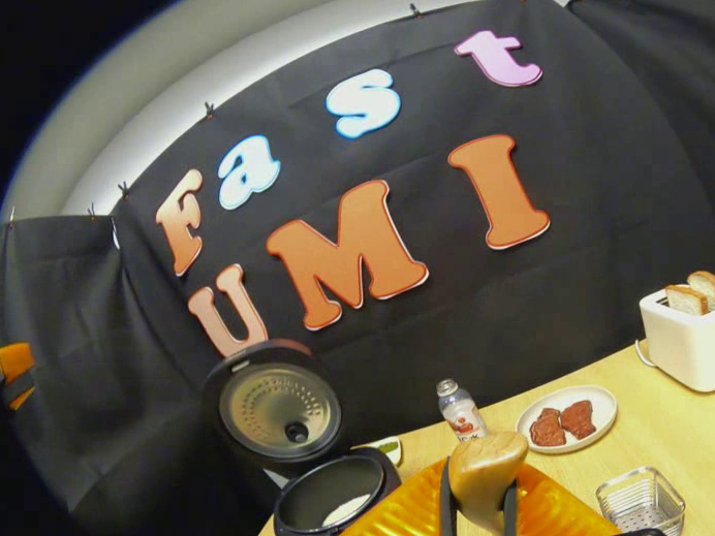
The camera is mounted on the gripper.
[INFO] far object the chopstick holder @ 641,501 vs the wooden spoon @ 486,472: the chopstick holder
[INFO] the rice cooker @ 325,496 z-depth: 45 cm
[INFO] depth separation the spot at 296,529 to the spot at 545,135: 34 cm
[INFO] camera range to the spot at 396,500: 9 cm
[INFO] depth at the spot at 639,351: 52 cm
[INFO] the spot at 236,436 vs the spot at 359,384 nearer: the spot at 236,436
